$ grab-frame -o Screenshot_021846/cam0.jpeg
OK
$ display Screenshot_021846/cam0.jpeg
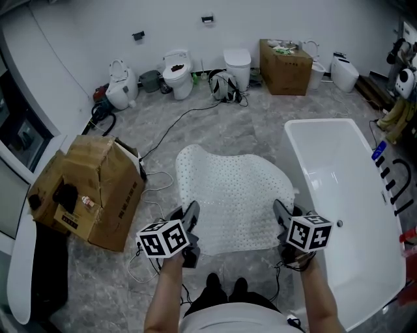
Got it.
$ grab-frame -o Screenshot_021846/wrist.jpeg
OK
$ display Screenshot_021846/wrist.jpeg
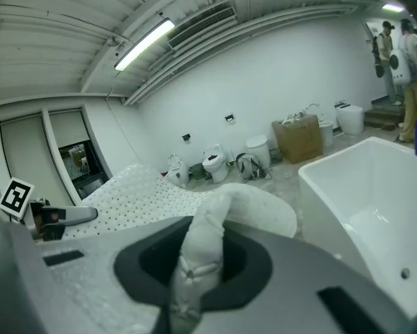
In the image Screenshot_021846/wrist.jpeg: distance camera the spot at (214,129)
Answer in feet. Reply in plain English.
The spot at (214,129) sits 9.1 feet from the camera.
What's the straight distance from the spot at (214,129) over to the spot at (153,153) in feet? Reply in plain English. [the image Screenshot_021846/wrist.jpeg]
A straight line from the spot at (214,129) to the spot at (153,153) would be 5.8 feet long.
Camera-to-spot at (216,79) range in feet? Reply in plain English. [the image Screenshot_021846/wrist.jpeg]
Measured from the camera, the spot at (216,79) is 7.7 feet away.
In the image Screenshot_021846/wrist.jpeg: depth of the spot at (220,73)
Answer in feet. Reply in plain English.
The depth of the spot at (220,73) is 7.5 feet.
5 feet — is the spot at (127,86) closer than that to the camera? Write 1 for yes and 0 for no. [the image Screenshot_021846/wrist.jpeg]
0
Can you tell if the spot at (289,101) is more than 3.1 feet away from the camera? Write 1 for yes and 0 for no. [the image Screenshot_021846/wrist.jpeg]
1
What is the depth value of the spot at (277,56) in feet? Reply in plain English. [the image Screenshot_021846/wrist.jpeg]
The distance between the lens and the spot at (277,56) is 6.1 feet.
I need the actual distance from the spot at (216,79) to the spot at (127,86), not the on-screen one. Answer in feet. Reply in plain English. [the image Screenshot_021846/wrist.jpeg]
The estimated distance from the spot at (127,86) to the spot at (216,79) is 7.2 feet.
